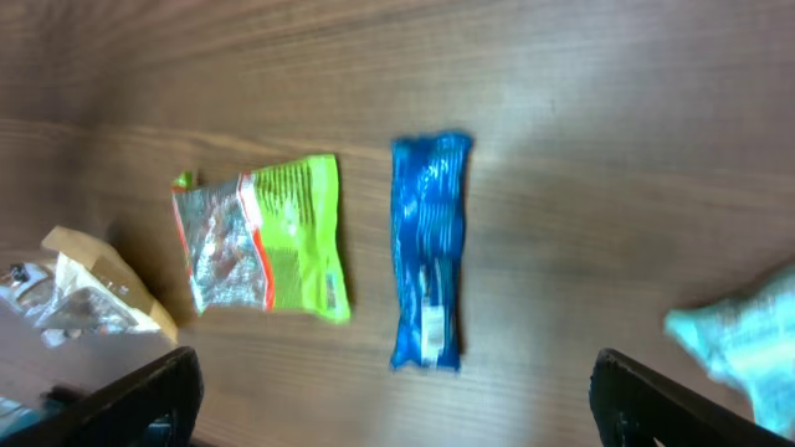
- end effector advance needed to reach the packet at (429, 157) (inches): 8.4
- the packet at (429, 157) lateral side vs the fingertips: right
